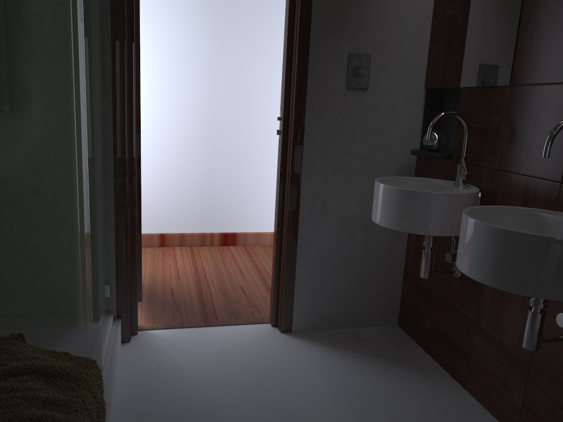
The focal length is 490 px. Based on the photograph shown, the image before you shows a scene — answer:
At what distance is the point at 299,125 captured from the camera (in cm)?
231

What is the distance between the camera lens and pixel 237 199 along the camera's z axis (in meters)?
3.95

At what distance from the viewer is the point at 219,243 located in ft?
13.0

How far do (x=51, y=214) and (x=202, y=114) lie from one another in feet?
7.96

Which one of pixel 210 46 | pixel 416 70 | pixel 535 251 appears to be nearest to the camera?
pixel 535 251

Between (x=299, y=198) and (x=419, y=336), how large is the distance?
0.93 metres

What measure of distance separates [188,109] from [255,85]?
552 mm

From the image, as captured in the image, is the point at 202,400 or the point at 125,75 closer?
the point at 202,400

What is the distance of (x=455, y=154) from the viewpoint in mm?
2165

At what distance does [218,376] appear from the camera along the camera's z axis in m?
2.10

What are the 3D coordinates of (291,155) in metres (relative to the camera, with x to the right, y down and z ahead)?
(0.05, -0.27, 2.33)

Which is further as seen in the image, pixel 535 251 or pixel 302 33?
pixel 302 33

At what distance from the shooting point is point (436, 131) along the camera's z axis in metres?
2.29

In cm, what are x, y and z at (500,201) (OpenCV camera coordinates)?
(84, -4, 188)

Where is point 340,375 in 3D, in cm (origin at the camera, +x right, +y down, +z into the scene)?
(26, 73, 216)

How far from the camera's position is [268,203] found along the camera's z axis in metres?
4.02

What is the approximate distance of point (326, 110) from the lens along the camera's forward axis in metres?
2.33

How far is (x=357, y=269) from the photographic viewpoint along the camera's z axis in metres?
2.56

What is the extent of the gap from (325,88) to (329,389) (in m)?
1.35

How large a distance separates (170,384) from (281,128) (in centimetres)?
127

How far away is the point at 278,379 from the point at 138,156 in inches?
47.9

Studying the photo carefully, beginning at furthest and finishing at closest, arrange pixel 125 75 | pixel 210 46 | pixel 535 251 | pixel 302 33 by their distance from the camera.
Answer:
pixel 210 46 → pixel 302 33 → pixel 125 75 → pixel 535 251

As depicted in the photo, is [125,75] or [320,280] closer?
[125,75]
